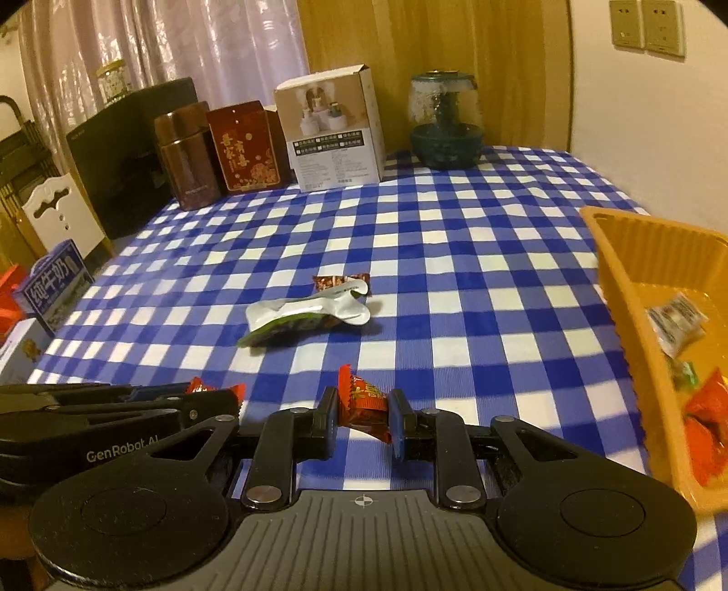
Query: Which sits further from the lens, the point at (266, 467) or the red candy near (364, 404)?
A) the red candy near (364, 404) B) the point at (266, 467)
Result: A) the red candy near (364, 404)
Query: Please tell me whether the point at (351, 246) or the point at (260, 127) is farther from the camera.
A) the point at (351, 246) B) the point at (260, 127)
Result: B) the point at (260, 127)
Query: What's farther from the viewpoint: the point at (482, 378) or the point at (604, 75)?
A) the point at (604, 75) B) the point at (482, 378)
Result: A) the point at (604, 75)
